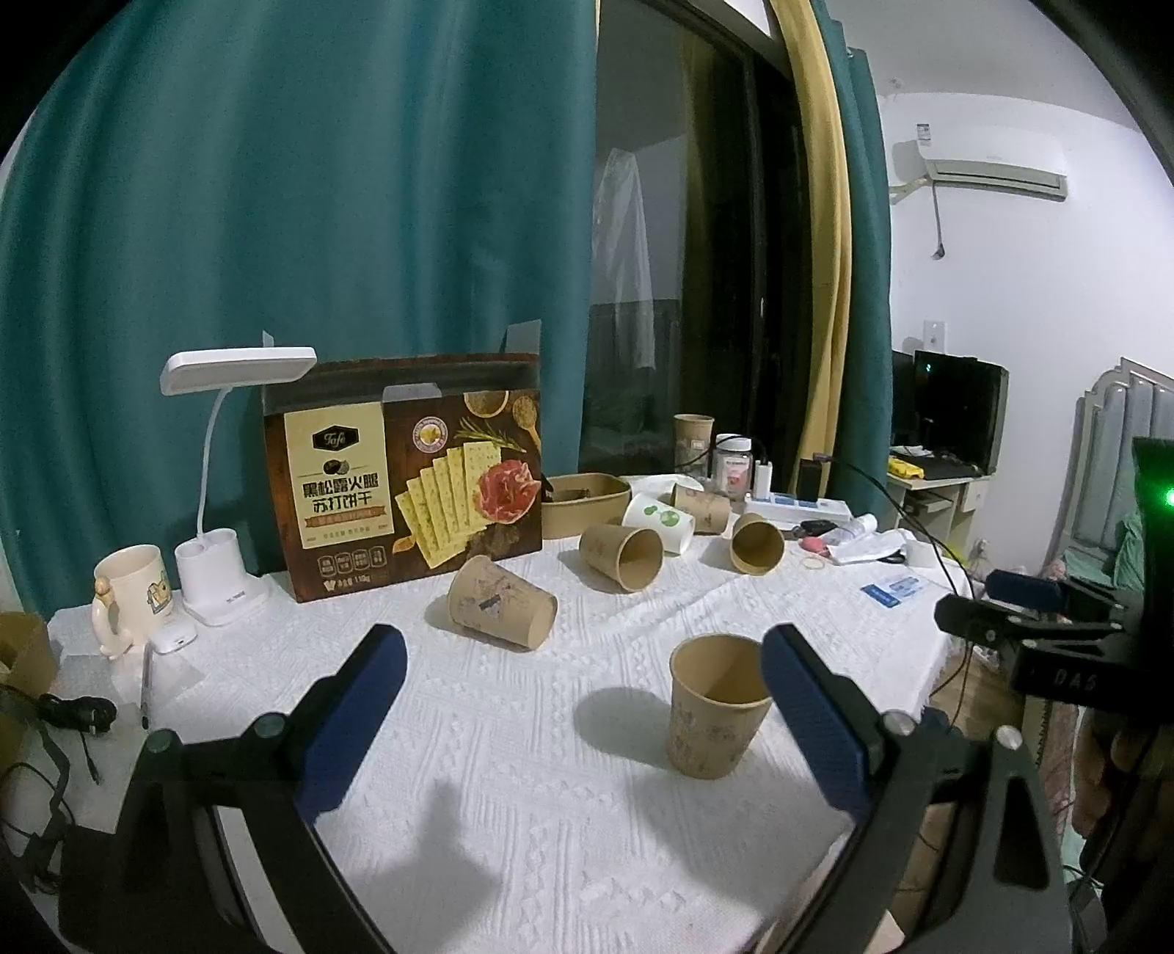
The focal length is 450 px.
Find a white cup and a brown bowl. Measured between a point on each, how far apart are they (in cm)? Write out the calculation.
White cup: pixel (674, 525), depth ≈ 57.7 cm
Brown bowl: pixel (572, 505), depth ≈ 63.2 cm
Gap in the image plane ≈ 13.5 cm
Depth gap = 63.2 - 57.7 = 5.5 cm
Total distance = √(gap in the image plane² + depth gap²) = √(13.5² + 5.5²) = 14.6 cm
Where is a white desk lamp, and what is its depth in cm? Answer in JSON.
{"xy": [218, 588], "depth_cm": 38.8}
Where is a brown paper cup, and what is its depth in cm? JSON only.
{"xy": [731, 710], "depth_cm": 22.5}
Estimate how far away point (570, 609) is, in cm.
47.2
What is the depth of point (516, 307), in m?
0.60
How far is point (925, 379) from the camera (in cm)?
145.8
